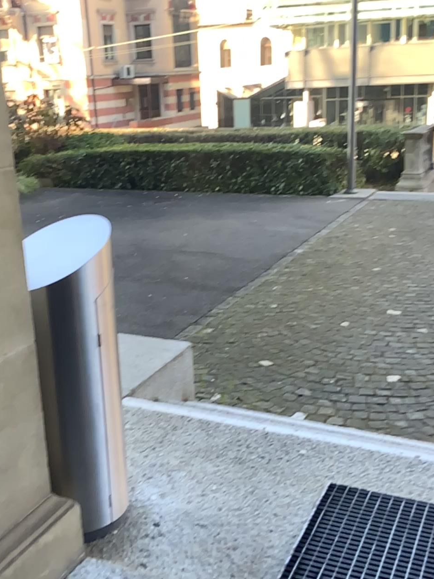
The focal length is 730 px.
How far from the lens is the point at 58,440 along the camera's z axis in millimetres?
2343

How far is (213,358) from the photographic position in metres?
5.01

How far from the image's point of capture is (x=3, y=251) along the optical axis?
78.8 inches

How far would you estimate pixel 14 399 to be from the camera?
6.94ft

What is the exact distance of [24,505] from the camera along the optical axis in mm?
2207

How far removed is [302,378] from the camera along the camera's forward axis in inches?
188

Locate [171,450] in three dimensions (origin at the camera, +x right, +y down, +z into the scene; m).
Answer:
(-0.19, 0.67, 3.04)

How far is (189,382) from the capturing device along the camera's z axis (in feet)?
15.1

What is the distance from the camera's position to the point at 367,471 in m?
2.86

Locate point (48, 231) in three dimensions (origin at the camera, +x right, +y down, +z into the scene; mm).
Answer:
(-589, -204, 2528)

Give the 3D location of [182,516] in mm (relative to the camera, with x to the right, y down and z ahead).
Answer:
(-124, 807, 2605)

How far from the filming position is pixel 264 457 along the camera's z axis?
2.98 metres
